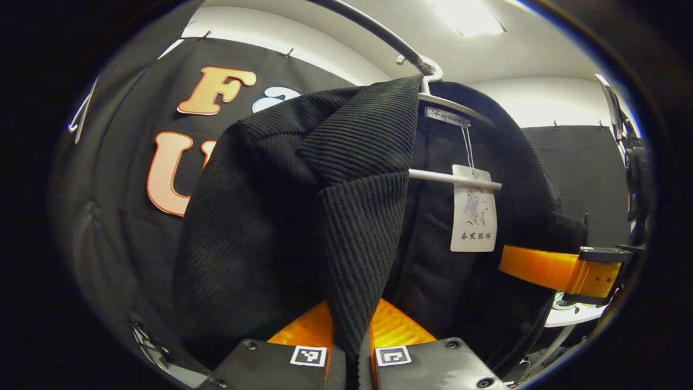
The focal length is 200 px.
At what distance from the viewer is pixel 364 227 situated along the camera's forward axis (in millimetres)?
86

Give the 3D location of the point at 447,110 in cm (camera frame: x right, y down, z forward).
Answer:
(9.8, -9.5, 16.1)

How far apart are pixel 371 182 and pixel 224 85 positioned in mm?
827

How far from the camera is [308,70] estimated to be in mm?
842

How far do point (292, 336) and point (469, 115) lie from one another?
0.240m

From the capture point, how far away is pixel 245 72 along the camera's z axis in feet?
2.025

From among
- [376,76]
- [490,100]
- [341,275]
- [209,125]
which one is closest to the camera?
[341,275]

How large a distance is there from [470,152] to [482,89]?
7.282 feet

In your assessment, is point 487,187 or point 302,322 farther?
point 487,187

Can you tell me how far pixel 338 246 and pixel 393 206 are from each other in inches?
1.36

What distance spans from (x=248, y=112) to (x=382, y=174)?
73.9cm

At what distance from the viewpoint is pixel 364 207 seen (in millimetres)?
89

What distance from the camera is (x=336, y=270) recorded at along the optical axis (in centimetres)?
8.0

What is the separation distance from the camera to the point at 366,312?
75mm

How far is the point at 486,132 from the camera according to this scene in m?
0.153

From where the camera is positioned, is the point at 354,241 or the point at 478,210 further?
the point at 478,210

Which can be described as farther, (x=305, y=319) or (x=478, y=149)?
(x=478, y=149)

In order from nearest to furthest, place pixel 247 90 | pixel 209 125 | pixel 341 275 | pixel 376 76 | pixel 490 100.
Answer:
pixel 341 275
pixel 490 100
pixel 209 125
pixel 247 90
pixel 376 76

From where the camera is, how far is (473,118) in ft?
0.514

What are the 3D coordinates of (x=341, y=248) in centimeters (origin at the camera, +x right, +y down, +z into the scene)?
(-0.2, 2.6, 8.3)

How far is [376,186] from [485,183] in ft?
0.380

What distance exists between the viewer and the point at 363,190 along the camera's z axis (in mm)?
89

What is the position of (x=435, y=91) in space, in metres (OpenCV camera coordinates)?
(0.092, -0.125, 0.169)
